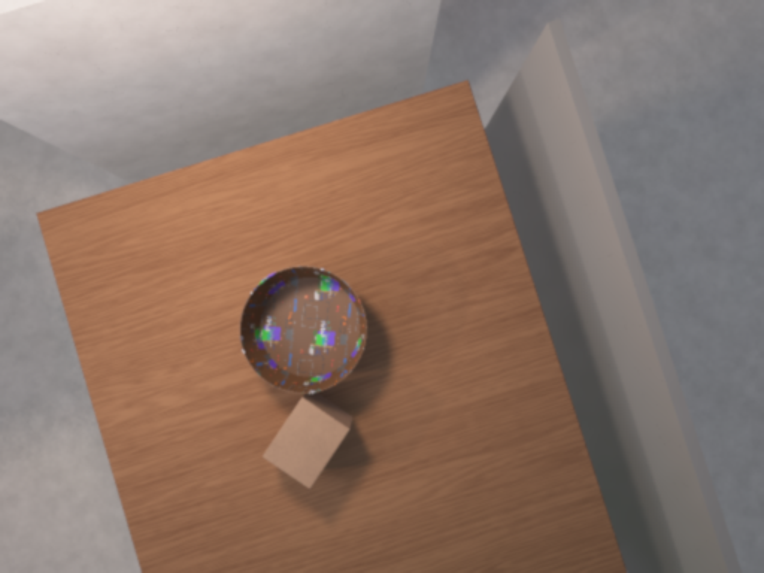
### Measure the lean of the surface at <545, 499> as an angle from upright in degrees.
about 90 degrees

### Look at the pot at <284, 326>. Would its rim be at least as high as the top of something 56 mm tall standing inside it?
yes

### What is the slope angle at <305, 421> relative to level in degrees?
about 0 degrees

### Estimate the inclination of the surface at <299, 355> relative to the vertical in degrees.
about 90 degrees

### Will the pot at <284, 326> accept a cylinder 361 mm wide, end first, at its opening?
no

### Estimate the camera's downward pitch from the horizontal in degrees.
about 88 degrees

